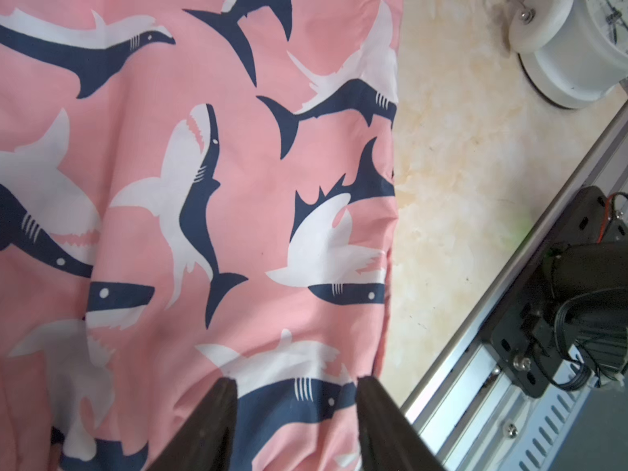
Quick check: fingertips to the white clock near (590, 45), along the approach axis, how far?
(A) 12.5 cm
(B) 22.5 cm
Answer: B
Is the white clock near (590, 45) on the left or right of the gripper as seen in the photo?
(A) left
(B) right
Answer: B
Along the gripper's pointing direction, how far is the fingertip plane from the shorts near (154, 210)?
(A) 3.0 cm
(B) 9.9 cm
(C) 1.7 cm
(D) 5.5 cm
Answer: B
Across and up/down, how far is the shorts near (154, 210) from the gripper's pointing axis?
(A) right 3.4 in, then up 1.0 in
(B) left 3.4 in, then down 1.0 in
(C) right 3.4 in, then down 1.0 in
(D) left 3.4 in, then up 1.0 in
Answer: D
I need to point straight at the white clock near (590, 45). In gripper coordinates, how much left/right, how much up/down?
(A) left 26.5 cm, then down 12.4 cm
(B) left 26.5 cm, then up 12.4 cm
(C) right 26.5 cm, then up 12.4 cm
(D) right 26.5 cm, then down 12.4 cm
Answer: C
